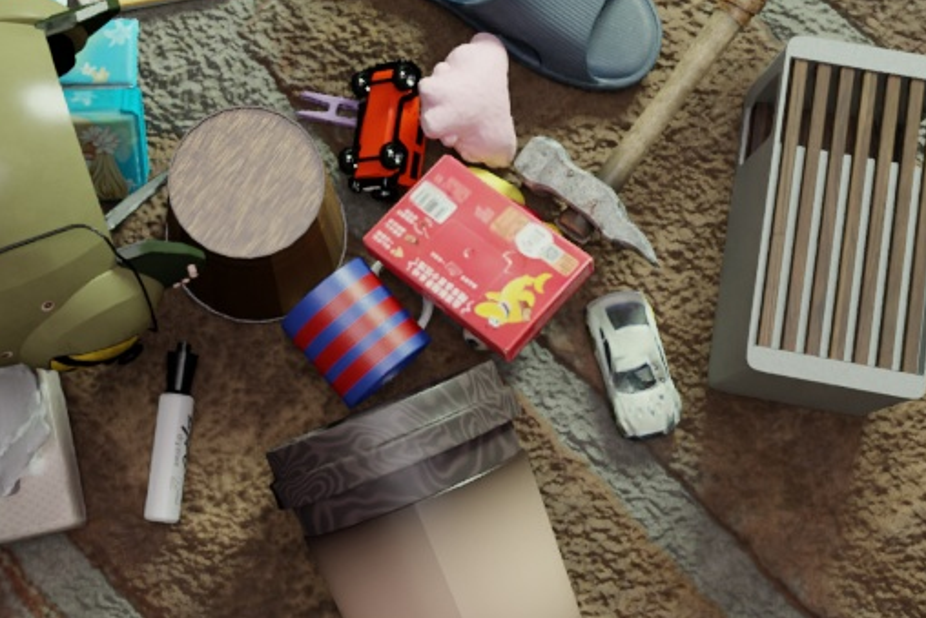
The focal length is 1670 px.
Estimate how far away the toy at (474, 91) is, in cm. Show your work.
Opposite edges: (477, 33), (476, 164)
Physical span: about 9.3 cm
Span in pixels = sqrt((477 - 476)^2 + (164 - 33)^2) = 131 px
Distance = focal length * physical span / span in pixels = 1670 * 9.3 / 131 = 118.6 cm
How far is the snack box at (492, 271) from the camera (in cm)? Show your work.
Opposite edges: (401, 197), (553, 316)
Physical span: about 13.1 cm
Span in pixels = sqrt((553 - 401)^2 + (316 - 197)^2) = 193 px
Distance = focal length * physical span / span in pixels = 1670 * 13.1 / 193 = 113.4 cm
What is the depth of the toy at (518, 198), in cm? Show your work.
Opposite edges: (486, 166), (480, 345)
Physical span: about 12.7 cm
Span in pixels = sqrt((486 - 480)^2 + (345 - 166)^2) = 179 px
Distance = focal length * physical span / span in pixels = 1670 * 12.7 / 179 = 118.5 cm
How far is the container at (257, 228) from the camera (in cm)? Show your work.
Opposite edges: (257, 107), (257, 323)
Physical span: about 14.7 cm
Span in pixels = 323 - 107 = 216 px
Distance = focal length * physical span / span in pixels = 1670 * 14.7 / 216 = 113.7 cm
